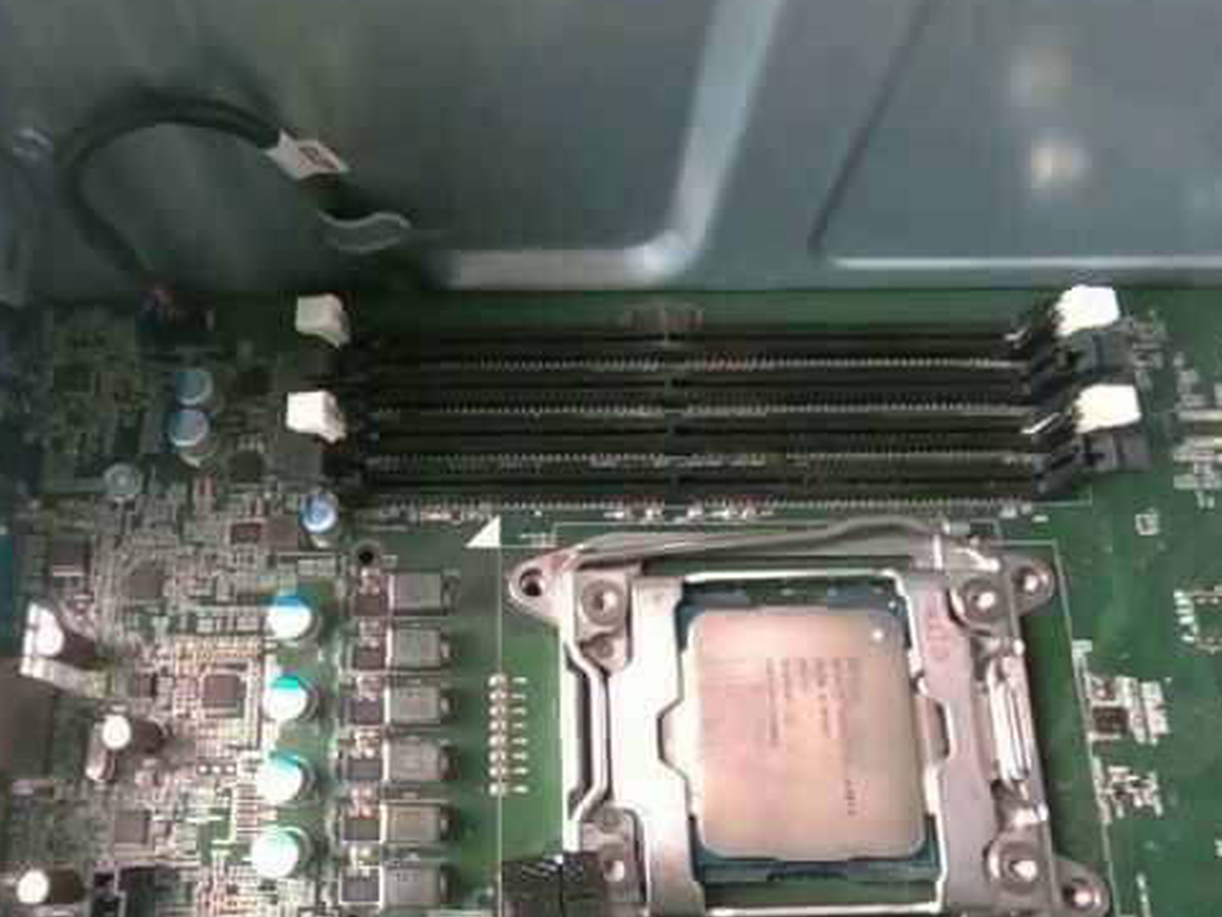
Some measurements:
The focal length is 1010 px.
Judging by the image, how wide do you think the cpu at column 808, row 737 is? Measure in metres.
0.04 m
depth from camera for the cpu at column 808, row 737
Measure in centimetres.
18 cm
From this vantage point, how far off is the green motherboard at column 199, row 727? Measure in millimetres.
186 mm
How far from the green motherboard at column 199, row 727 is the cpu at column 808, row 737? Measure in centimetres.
11 cm
